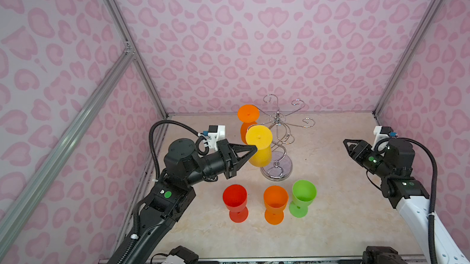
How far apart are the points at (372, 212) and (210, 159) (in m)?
0.698
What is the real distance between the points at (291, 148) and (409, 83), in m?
0.614
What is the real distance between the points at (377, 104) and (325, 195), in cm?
62.9
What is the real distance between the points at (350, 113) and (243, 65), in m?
0.650
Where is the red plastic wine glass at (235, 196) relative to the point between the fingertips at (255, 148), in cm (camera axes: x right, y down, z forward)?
-7.5, 18.3, 17.8
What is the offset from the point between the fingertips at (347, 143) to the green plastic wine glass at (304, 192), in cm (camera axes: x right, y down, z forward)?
-14.7, 18.4, 3.4
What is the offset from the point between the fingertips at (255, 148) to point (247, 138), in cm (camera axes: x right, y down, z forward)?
-2.4, -2.7, 1.3
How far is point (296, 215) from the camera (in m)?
0.875
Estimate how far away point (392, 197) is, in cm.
57.3
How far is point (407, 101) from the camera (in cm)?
103.4
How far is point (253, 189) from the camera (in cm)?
95.3
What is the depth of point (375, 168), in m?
0.655
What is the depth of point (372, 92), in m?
1.168
